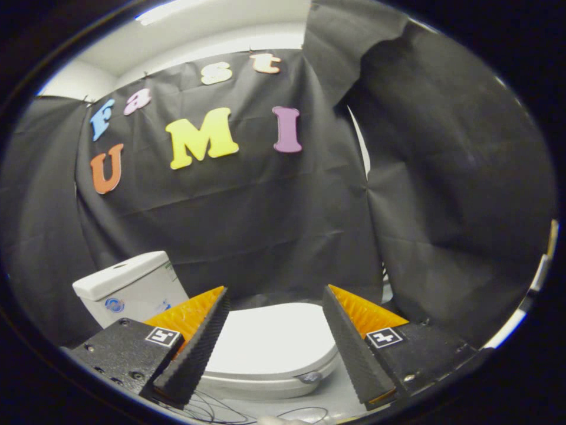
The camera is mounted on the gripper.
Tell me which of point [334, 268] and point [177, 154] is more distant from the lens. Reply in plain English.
Of point [334, 268] and point [177, 154], the one with the larger depth is point [334, 268].
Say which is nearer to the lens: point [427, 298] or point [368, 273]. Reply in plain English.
Of point [427, 298] and point [368, 273], the shallower in depth is point [427, 298].
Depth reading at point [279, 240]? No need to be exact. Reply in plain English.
Seen from the camera, point [279, 240] lies at a depth of 104 cm.
